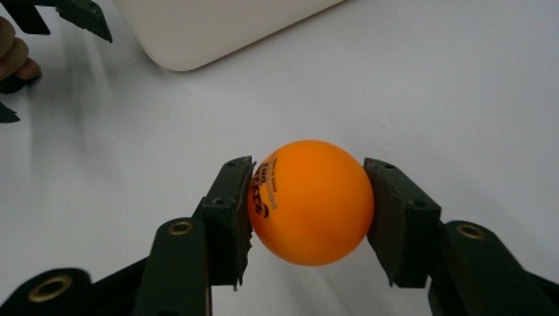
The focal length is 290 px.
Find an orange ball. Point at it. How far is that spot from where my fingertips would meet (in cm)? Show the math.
Where the fingertips would meet: pixel (301, 174), depth ≈ 11.2 cm
Orange ball: pixel (311, 200), depth ≈ 7.5 cm
Ahead = object depth − fingertip depth = 7.5 − 11.2 = -3.7 cm
Right of the fingertips ≈ 0.0 cm
Down from the fingertips ≈ 0.5 cm
Total distance = √(ahead² + right² + down²) = √((-3.7)² + 0.0² + 0.5²) = 3.7 cm
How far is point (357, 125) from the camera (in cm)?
19.6
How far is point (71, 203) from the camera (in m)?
0.193
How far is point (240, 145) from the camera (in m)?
0.200
